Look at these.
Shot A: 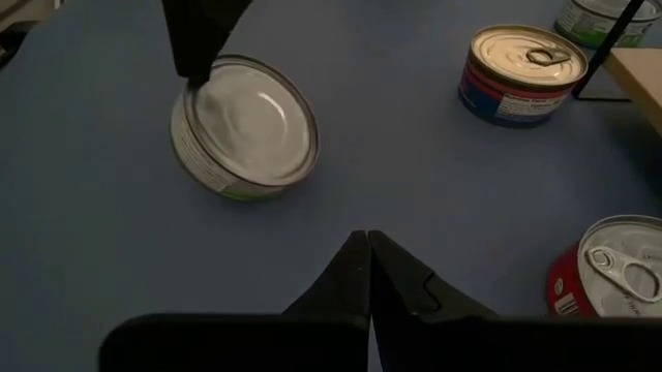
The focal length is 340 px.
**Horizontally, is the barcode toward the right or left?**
right

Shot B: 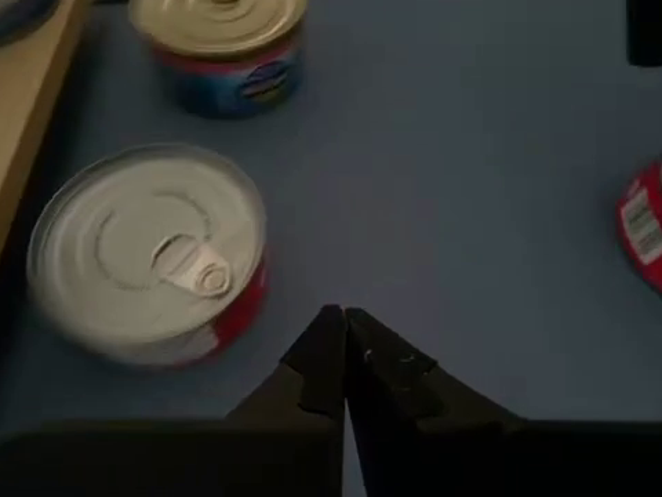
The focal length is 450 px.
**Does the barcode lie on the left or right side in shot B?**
right

